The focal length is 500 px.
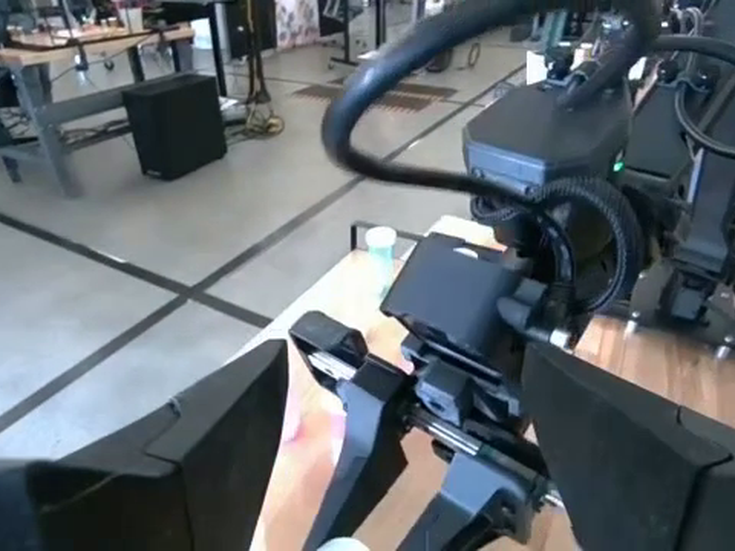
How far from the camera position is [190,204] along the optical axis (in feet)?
9.850

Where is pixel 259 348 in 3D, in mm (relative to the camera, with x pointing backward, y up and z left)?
(-100, -15, 22)

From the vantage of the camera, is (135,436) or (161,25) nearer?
(135,436)

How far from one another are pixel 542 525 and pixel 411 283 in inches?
14.21

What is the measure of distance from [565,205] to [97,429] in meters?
1.752

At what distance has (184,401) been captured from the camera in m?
0.074

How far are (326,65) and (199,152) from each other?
3.084m

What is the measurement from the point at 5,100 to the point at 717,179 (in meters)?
3.994

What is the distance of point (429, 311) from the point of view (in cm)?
18.0

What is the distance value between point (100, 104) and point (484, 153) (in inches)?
145.20

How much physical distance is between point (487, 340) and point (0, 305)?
8.368 ft

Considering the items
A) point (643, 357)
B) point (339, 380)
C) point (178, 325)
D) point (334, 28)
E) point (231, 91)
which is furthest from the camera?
point (334, 28)

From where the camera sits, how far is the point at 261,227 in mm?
2756

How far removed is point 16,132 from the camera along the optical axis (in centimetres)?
340.2

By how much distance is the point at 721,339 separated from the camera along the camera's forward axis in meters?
0.615

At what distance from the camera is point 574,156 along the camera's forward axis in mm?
173

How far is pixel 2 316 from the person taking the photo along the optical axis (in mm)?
2071

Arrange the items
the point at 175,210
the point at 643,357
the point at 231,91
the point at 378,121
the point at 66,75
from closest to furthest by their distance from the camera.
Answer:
the point at 643,357
the point at 175,210
the point at 66,75
the point at 378,121
the point at 231,91

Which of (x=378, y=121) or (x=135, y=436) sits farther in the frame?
(x=378, y=121)

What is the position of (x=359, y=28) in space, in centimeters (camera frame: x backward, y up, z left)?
(-618.5, 308.4, 10.3)

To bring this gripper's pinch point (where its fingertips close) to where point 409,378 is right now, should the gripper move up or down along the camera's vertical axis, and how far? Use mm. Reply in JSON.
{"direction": "down", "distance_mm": 25}

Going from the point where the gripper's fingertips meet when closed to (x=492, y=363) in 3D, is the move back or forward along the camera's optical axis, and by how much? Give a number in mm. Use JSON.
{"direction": "forward", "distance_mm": 69}

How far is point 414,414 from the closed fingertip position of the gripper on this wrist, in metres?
0.117

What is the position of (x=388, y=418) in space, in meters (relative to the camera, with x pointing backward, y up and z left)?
(-0.206, -0.060, -0.009)

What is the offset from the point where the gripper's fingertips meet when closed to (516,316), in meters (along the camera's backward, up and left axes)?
(-0.062, 0.006, -0.041)

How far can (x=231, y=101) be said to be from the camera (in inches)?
165.40

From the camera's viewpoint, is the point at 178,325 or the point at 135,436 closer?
the point at 135,436
